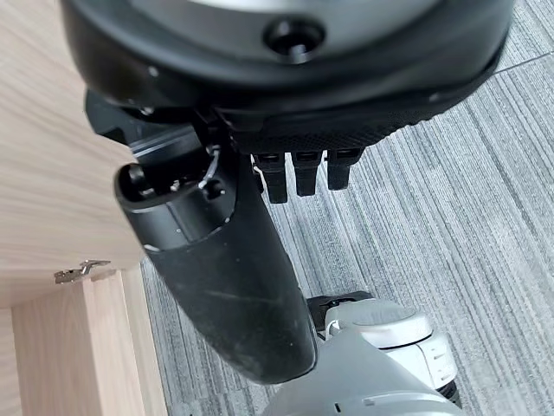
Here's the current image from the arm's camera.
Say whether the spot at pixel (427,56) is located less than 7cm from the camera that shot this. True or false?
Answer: true
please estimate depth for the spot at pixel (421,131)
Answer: 56cm
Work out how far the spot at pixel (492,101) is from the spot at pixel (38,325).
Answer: 114cm
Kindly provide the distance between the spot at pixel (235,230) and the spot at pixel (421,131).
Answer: 62cm
